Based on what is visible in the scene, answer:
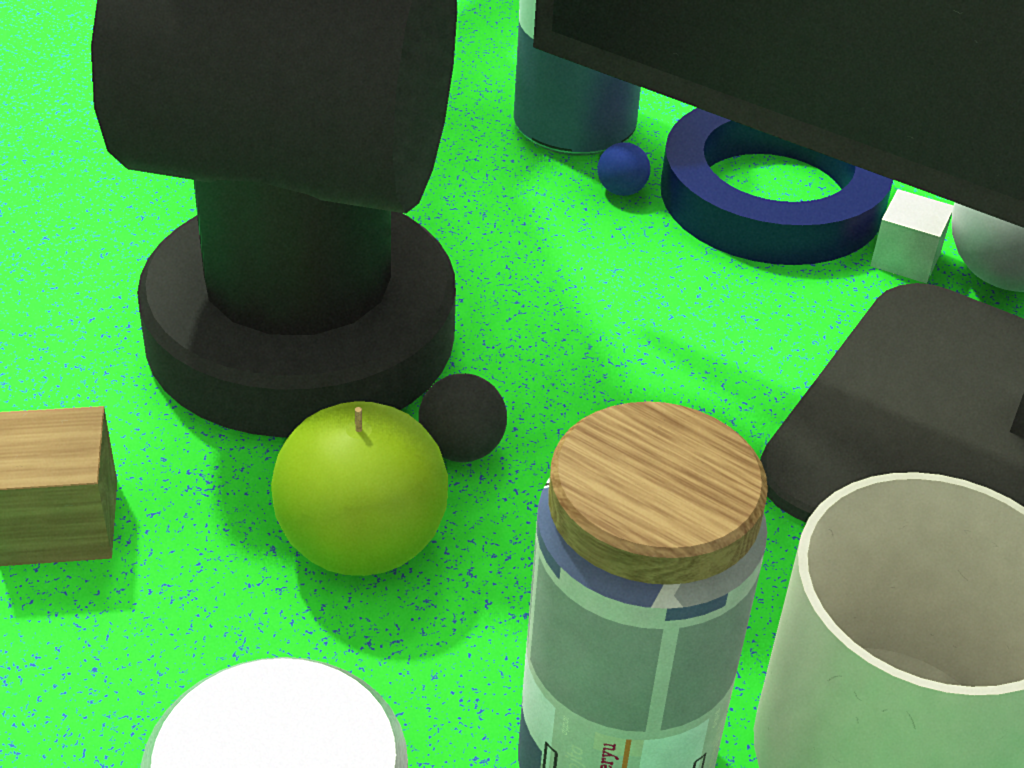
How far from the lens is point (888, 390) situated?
0.682m

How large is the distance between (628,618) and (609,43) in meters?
0.298

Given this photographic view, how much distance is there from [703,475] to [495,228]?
1.137 ft

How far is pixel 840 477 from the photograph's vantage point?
2.103 ft

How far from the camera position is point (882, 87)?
0.595 m

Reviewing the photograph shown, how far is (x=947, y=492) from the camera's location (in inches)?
20.69

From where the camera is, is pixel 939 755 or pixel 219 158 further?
pixel 219 158

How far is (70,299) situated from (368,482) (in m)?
0.227

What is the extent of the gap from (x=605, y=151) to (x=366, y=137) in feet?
0.808

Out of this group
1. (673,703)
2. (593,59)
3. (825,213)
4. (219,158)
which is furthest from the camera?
(825,213)

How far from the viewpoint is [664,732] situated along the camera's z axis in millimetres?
476

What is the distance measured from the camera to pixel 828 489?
63.6 cm

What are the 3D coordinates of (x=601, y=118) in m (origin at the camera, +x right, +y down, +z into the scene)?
(0.046, -0.136, 0.804)

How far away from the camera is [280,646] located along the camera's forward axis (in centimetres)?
57.7

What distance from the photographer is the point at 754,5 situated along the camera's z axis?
606 mm

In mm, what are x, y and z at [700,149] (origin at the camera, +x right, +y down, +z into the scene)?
(95, -118, 788)

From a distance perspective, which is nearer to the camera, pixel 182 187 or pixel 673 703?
pixel 673 703
